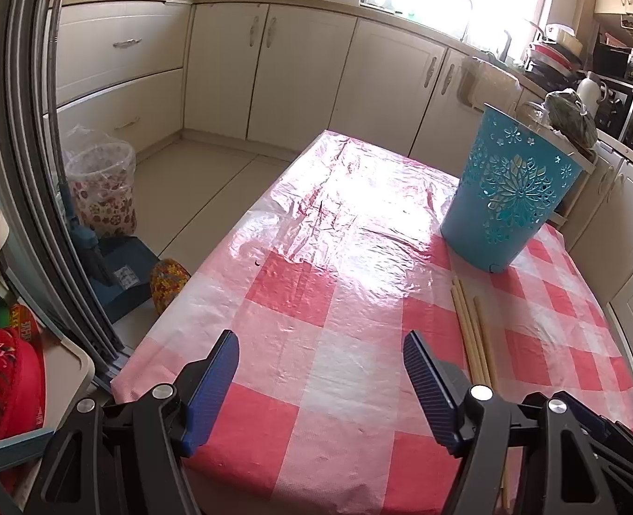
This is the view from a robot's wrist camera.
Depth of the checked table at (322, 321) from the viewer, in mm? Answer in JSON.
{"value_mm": 185}
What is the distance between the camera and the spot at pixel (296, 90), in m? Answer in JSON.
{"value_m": 1.070}
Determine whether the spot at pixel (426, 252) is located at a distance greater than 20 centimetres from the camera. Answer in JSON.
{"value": true}
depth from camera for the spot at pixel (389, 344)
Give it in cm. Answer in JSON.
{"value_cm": 18.3}
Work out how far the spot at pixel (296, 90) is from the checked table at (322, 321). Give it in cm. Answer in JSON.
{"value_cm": 116.4}
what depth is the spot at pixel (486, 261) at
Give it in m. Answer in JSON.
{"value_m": 0.272}
